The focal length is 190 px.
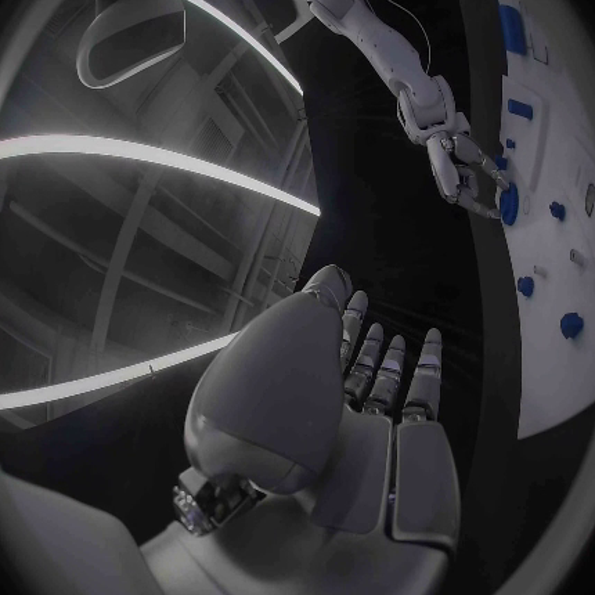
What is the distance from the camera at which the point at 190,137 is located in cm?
181.6

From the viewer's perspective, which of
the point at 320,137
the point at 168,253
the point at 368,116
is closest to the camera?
the point at 368,116

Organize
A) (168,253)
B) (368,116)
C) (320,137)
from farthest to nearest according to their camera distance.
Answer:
(168,253), (320,137), (368,116)

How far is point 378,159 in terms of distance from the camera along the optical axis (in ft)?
3.416

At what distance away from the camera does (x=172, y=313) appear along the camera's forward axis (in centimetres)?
210.8

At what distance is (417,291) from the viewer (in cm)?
113.0

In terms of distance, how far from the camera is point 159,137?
155.6 centimetres

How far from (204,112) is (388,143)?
93.26 inches

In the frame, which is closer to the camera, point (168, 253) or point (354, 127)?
point (354, 127)

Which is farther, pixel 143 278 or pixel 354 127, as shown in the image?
pixel 143 278

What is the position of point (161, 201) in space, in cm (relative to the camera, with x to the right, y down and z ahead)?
(-159.6, -88.2, 172.3)

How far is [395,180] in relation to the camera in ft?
3.312

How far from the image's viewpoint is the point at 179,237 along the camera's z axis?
1.966 m

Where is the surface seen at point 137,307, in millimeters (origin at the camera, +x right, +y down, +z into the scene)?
(-1973, 129, 1814)

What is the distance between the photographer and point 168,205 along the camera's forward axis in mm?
1796

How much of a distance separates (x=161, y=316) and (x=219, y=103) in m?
2.476

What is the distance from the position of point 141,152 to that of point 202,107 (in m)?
1.458

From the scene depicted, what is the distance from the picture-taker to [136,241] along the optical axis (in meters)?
1.634

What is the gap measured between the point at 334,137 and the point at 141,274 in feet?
7.687

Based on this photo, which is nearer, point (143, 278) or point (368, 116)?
point (368, 116)

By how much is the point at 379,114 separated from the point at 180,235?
2.259 meters

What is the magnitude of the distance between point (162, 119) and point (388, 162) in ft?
8.274

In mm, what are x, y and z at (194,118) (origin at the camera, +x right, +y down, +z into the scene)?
(-1350, -1858, 1771)
